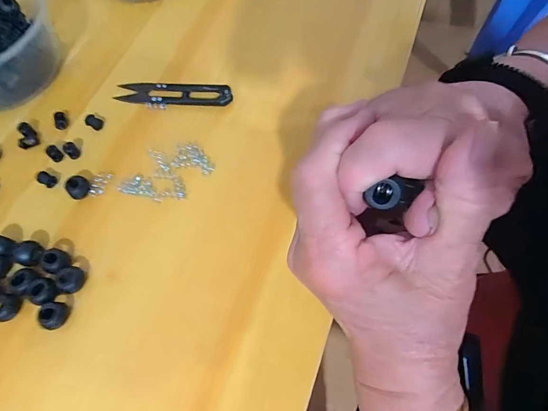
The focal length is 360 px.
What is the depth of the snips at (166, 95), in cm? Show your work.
Endpoints: (114, 96), (233, 98)
Physical size ≈ 9.9 cm
Apparent size = √((233 - 114)² + (98 - 96)²) = 119 px
Depth = focal length × physical size / apparent size = 360 × 9.9 / 119 = 29.9 cm
